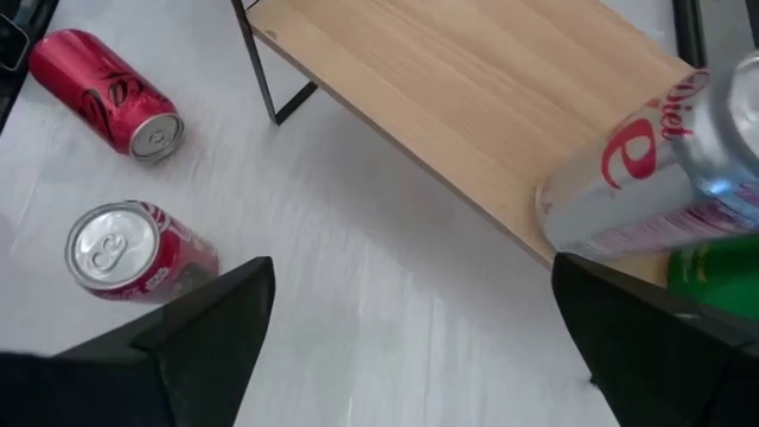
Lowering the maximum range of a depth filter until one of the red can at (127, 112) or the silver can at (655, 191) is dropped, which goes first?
The red can.

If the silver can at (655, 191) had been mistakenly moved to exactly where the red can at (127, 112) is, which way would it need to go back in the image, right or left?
Right.

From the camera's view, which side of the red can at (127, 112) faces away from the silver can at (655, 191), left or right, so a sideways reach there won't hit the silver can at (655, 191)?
Left.

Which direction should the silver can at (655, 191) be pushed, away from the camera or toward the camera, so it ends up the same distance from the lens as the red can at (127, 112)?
Away from the camera.

